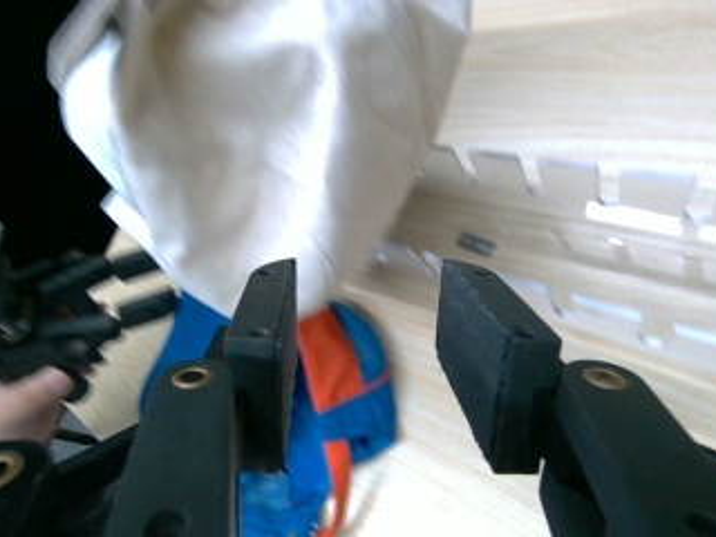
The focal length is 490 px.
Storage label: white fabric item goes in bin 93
Q1. From this vantage point, how far off is pixel (410, 112)? A rough figure will do.
A1. 193 mm

Q2. Okay, pixel (377, 318) versus pixel (260, 54): which one's closer to the camera?
A2. pixel (260, 54)

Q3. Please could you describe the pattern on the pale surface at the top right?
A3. Light wood grain

Q4. Would pixel (484, 379) be farther from the viewpoint than pixel (126, 48)? Write 1 for yes and 0 for no.
A4. 0

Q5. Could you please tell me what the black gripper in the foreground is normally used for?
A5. Grasping and holding objects

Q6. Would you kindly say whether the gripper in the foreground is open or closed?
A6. The gripper is open.

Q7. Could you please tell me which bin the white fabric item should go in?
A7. Bin 93

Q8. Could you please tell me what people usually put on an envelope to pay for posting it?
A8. A postage stamp

